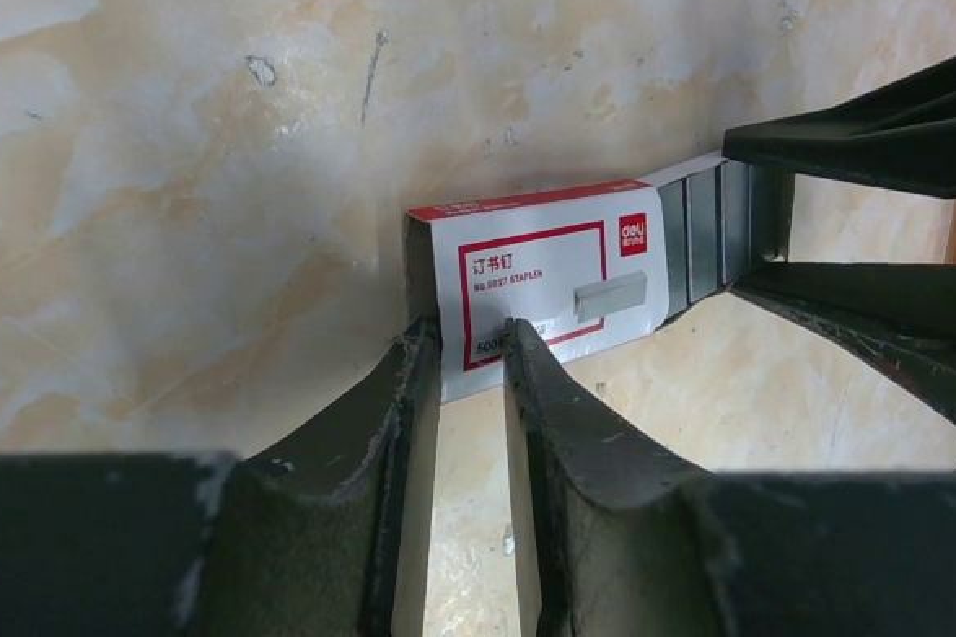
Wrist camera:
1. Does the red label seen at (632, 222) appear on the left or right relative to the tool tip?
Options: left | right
right
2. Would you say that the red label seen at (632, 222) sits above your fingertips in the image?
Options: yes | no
yes
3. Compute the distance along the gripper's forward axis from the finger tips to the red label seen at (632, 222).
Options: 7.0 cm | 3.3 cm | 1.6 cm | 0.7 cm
3.3 cm
